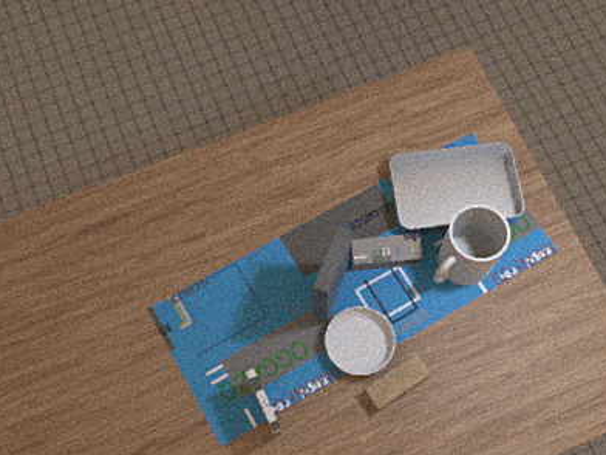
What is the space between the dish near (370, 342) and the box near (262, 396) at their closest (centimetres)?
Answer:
10 centimeters
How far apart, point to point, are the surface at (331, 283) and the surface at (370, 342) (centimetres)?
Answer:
15 centimeters
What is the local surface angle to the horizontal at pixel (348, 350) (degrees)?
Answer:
0°
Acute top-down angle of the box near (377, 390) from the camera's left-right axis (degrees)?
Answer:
33°
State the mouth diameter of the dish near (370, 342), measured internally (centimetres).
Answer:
9 centimeters
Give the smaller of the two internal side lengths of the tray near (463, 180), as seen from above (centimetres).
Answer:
11 centimeters
